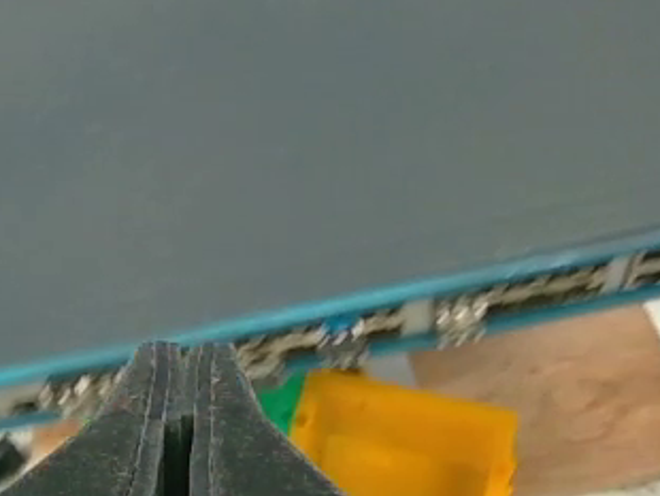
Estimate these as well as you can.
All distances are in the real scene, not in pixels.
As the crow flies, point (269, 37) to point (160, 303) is 130 mm.
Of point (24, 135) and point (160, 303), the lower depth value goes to point (160, 303).
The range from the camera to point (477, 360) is 592 mm.
